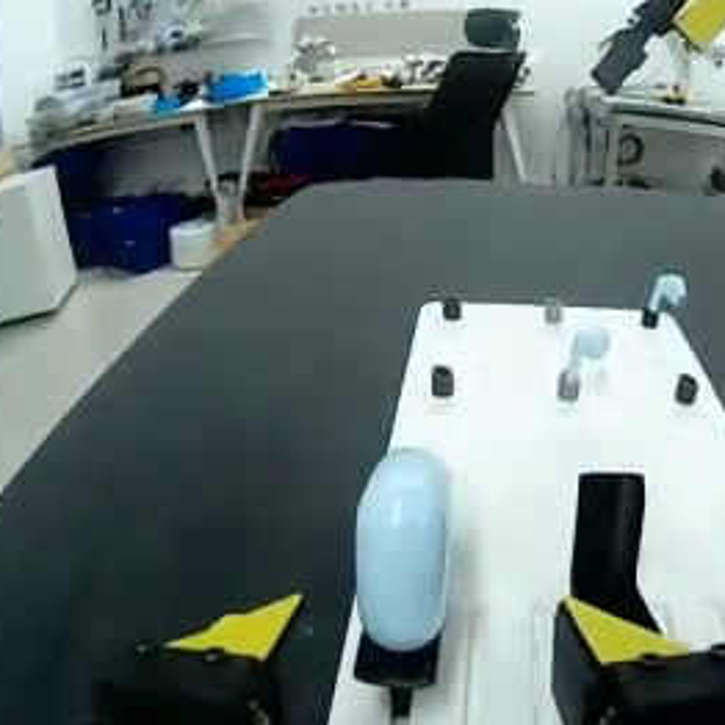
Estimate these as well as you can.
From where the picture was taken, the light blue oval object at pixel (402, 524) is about 0.139 m away.
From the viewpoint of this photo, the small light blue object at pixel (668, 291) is 0.323 m away.
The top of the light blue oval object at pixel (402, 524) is 0.064 m above the tabletop.
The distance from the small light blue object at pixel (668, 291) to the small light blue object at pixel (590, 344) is 0.098 m.
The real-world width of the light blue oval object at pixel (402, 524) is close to 0.022 m.
